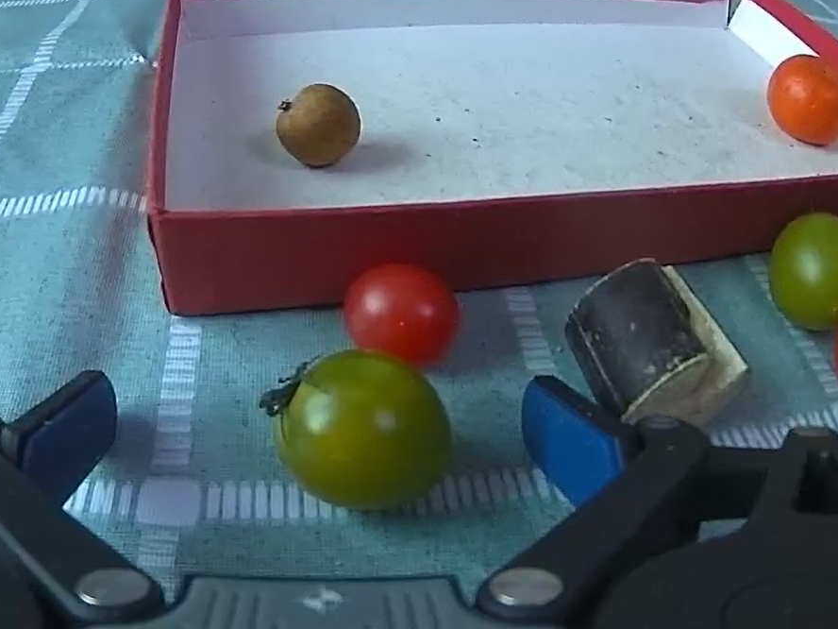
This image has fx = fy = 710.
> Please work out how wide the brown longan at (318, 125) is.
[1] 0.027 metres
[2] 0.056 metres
[1]
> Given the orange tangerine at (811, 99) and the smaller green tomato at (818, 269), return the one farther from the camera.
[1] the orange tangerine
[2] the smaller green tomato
[1]
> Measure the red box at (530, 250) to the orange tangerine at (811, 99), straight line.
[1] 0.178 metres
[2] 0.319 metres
[1]
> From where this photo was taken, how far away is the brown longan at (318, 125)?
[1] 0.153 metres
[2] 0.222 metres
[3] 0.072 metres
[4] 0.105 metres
[2]
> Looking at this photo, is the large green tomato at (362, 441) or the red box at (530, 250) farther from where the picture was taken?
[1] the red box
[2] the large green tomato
[1]
